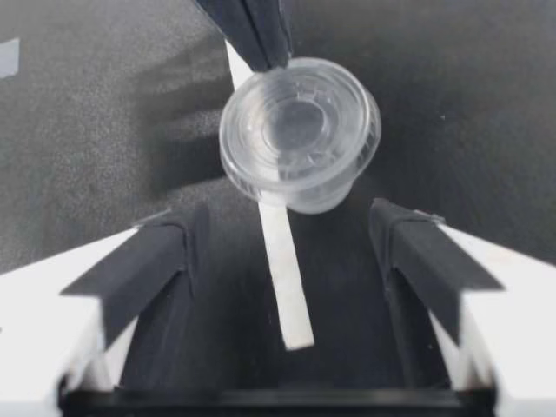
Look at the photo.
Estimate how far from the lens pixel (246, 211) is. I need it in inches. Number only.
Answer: 7.5
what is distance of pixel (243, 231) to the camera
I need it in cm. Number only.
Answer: 18.6
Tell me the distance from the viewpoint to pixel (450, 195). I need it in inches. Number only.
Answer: 6.9
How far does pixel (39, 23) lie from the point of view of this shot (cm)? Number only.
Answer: 25.9
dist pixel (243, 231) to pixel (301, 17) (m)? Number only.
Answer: 0.094
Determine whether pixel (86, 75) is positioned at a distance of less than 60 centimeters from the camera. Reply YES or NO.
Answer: YES
